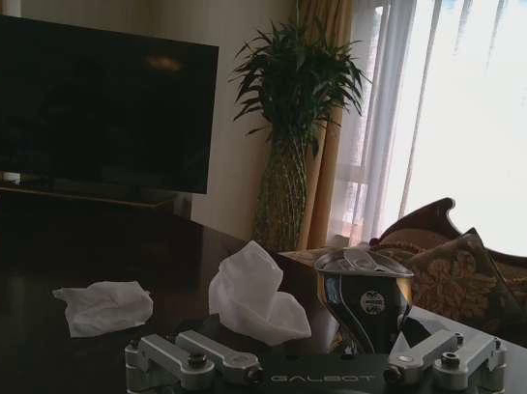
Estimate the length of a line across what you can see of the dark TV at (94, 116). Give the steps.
Real size: about 90.5 cm
Edge pixels: (86, 181), (105, 31)
Size in pixels = sqrt((105 - 86)^2 + (181 - 31)^2) = 151 px
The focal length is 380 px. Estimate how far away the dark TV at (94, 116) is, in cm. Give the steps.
Distance = focal length * real size / size in pixels = 380 * 90.5 / 151 = 227.7 cm
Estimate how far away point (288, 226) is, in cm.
225.0
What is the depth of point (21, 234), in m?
0.54
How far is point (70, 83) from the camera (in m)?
2.25
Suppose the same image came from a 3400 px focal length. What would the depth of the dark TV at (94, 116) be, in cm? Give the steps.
Distance = focal length * real size / size in pixels = 3400 * 90.5 / 151 = 2037.7 cm
